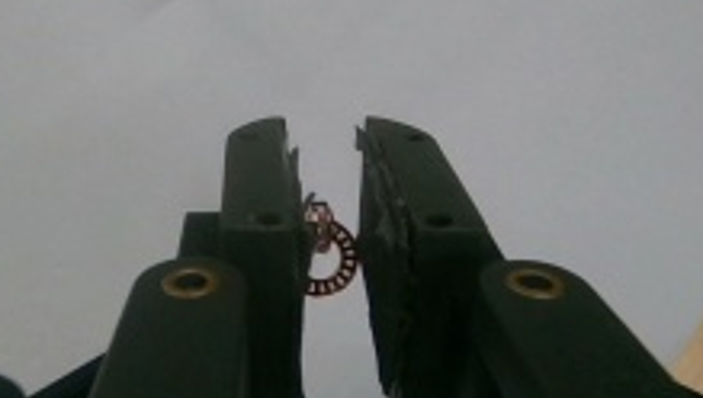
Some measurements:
- In this picture, how far from the camera is the spot at 8,258?
1) 11 cm
2) 19 cm
- 2
- How far does the camera sit from the spot at 168,248?
1) 11 cm
2) 21 cm
- 2
- How far back from the lens is the spot at 303,97?
1) 11 cm
2) 24 cm
- 2
- Depth of the spot at 415,30 from the viewer?
1) 44 cm
2) 26 cm
3) 73 cm
- 2
- How far off is the spot at 390,36 from whoever took this picture?
1) 39 cm
2) 26 cm
3) 58 cm
- 2
